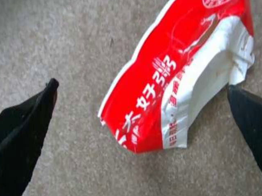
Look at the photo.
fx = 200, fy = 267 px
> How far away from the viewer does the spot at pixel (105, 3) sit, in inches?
~10.1 inches
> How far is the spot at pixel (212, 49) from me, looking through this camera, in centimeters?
~13.7 centimeters
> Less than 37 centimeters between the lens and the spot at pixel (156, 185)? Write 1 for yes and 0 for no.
1
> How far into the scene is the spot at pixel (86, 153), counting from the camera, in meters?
~0.222 meters
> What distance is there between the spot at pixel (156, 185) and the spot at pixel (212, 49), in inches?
~4.4 inches
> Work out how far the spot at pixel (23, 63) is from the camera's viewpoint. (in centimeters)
~26.8 centimeters
